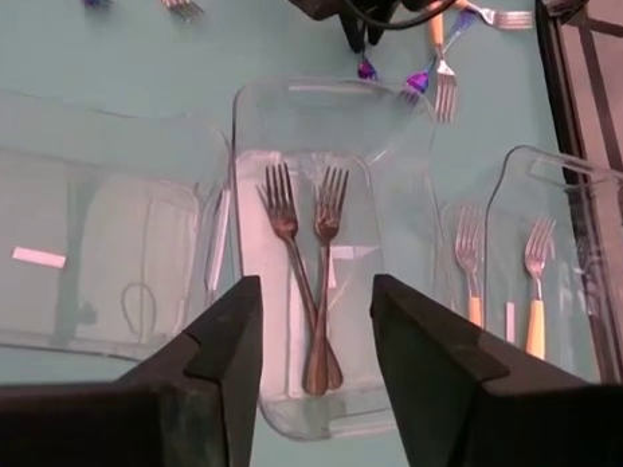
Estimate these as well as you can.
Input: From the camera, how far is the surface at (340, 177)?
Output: 17.3 in
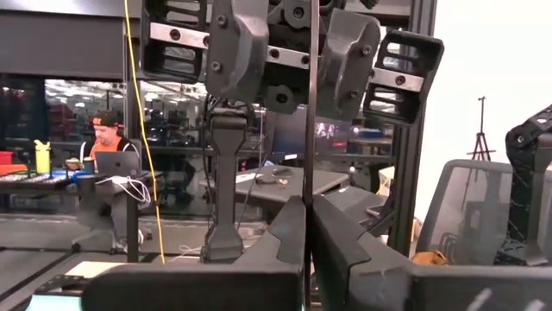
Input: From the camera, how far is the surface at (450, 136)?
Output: 122.0 in
